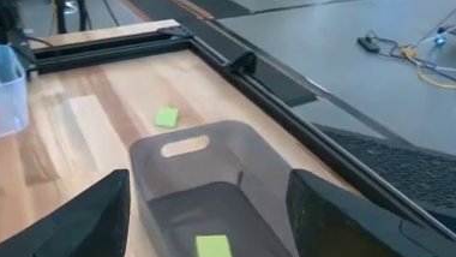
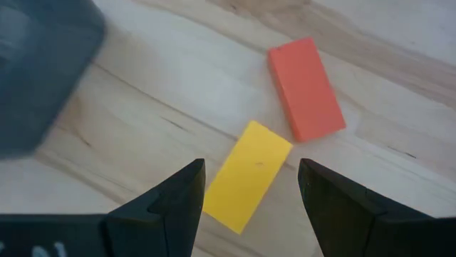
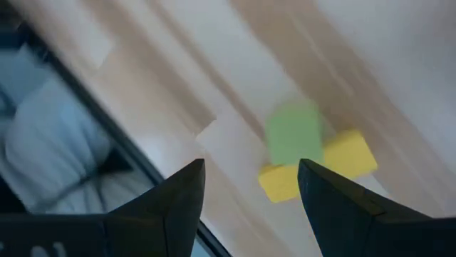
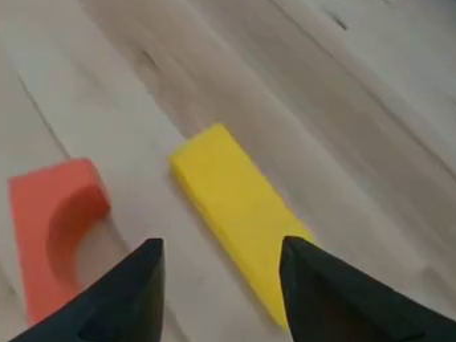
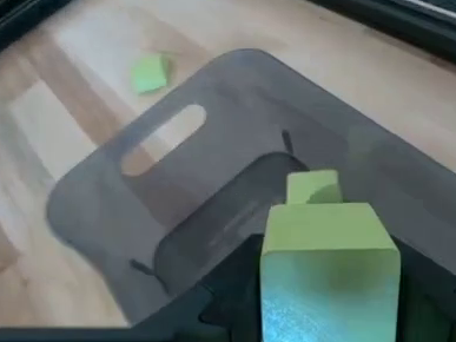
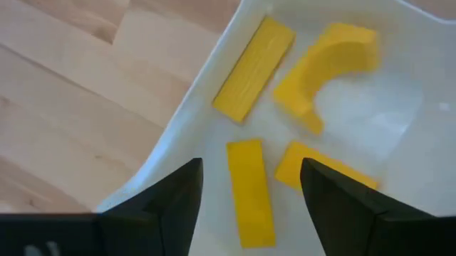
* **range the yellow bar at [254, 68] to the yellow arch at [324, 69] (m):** 0.05
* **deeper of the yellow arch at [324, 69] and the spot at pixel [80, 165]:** spot at pixel [80, 165]
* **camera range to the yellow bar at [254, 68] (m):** 0.17
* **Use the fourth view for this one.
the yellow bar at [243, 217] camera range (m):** 0.15
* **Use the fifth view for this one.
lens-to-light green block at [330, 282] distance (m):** 0.08
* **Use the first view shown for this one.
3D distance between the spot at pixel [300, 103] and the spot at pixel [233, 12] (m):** 1.57
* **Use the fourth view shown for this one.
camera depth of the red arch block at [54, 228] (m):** 0.13
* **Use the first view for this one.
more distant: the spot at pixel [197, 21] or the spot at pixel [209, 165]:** spot at pixel [197, 21]
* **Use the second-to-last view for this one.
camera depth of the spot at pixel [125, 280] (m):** 0.25
